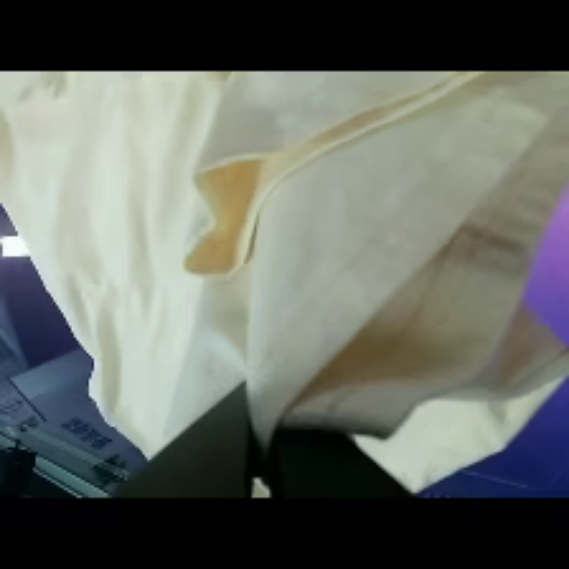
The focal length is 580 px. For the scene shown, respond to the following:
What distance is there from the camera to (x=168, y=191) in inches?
14.12

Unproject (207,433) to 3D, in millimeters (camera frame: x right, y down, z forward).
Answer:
(-9, 25, 125)

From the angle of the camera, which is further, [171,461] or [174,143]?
[174,143]

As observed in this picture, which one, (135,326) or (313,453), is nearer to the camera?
(313,453)

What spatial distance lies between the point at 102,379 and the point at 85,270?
10.5 centimetres

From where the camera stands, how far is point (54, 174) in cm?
44.2

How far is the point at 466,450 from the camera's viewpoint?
11.13 inches

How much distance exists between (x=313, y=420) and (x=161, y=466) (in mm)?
38

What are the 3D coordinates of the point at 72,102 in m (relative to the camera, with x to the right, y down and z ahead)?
(-0.118, -0.145, 0.395)

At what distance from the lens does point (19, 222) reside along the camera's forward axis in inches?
20.01

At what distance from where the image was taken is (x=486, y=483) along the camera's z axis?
0.28 meters

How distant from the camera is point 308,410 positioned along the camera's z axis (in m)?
0.13

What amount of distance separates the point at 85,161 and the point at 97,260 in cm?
7.7

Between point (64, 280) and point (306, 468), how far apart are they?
424 mm

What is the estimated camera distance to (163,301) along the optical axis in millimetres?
415

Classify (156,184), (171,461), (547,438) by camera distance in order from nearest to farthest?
(171,461) → (547,438) → (156,184)

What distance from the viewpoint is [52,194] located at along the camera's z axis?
454 millimetres

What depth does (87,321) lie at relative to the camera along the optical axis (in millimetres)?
502

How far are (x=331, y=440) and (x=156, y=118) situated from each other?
0.887 ft

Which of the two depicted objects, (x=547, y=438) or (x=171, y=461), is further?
(x=547, y=438)

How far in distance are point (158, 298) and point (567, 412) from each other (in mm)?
271

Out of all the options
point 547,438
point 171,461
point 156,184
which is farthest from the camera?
point 156,184

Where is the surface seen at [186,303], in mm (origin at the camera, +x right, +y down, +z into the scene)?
(-41, -9, 394)
